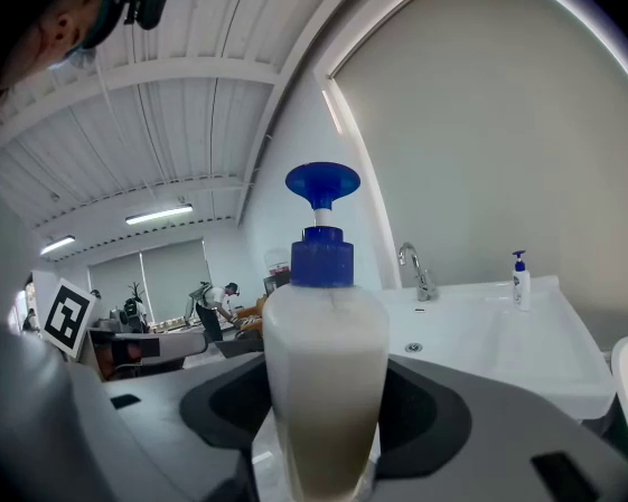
**Is the surface at 477,334 less than 0.2 metres away from where the picture was taken?
A) Yes
B) No**
B) No

**At what distance from the camera does the surface at 279,229 appear?
A) 2.1 metres
B) 3.5 metres
C) 5.9 metres**
A) 2.1 metres

**Estimate the distance between the camera and the surface at 306,209.
A) 1.5 metres
B) 0.8 metres
C) 0.4 metres**
A) 1.5 metres

**Need to know the nearer one: the surface at 369,348 or the surface at 238,153.
A) the surface at 369,348
B) the surface at 238,153**
A) the surface at 369,348

**From where this photo was taken, how far away is the surface at 200,178?
A) 12.4 metres
B) 2.4 metres
C) 7.1 metres
D) 4.1 metres**
B) 2.4 metres

**The surface at 477,334 from the surface at 279,229, distance?
A) 6.7 metres
B) 2.0 metres
C) 12.1 metres
D) 3.7 metres**
B) 2.0 metres

**dist the surface at 238,153 to the surface at 306,209?
A) 3.2 metres
B) 0.8 metres
C) 1.6 metres**
C) 1.6 metres

**Distance of the surface at 340,406 from camera < 0.04 metres?
A) No
B) Yes**
A) No

